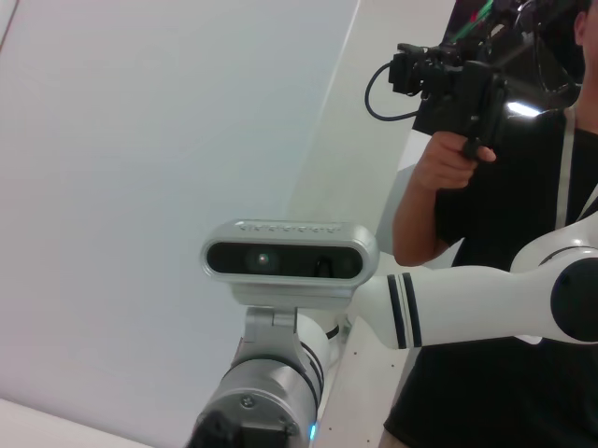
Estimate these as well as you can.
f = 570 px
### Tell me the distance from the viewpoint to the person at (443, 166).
I'd say 674 mm.

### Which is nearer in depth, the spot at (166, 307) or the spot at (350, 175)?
The spot at (166, 307), I think.

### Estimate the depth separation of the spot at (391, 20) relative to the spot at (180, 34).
Estimated 728 mm.

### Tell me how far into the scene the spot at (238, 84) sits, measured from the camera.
About 698 mm.

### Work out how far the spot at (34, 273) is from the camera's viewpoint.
Depth: 682 mm.

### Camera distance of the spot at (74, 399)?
I'd estimate 699 mm.

